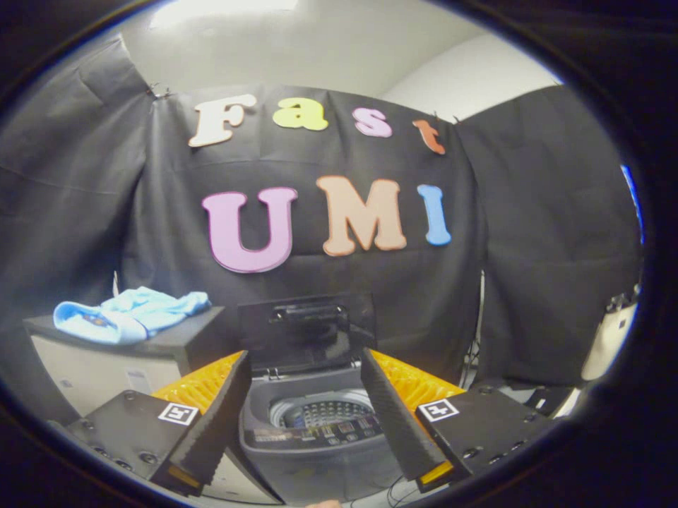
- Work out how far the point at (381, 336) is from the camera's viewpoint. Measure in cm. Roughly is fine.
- It's about 78 cm away.
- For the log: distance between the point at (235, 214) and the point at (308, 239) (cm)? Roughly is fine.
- roughly 26 cm
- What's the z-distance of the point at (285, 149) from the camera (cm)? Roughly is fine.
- About 75 cm.
